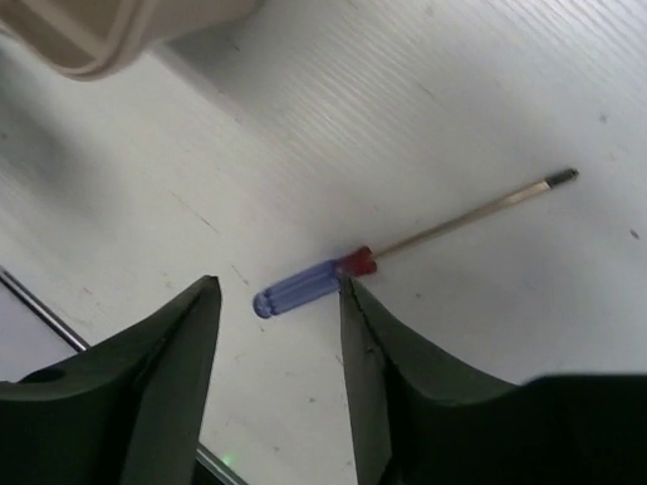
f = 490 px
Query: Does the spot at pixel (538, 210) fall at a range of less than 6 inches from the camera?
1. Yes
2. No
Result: 2
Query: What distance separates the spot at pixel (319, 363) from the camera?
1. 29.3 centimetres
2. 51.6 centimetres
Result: 1
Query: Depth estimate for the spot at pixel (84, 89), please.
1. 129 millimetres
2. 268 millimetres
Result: 2
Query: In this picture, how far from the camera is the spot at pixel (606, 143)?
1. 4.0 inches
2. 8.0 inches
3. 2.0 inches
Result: 2
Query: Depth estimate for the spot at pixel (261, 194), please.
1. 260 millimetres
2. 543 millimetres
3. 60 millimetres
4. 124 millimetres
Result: 1
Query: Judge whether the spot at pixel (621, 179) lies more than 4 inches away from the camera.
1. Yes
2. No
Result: 1
